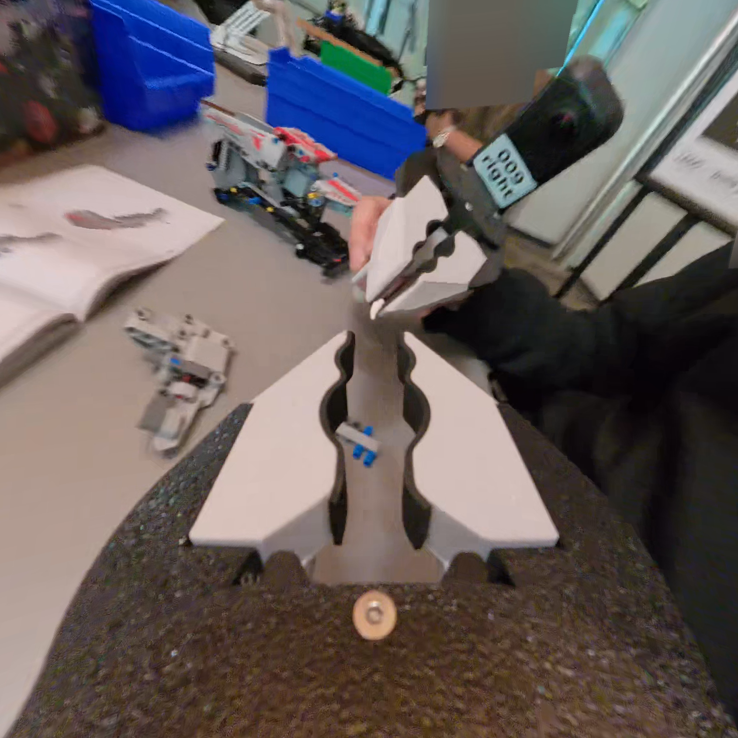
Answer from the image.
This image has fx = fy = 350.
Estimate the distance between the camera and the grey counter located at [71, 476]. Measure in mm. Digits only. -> 158
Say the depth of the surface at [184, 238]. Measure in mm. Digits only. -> 312
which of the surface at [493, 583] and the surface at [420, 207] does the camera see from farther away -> surface at [420, 207]
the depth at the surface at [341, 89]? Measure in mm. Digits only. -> 579
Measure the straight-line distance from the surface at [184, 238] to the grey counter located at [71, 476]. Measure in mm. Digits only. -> 225
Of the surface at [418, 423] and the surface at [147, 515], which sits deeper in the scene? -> surface at [418, 423]
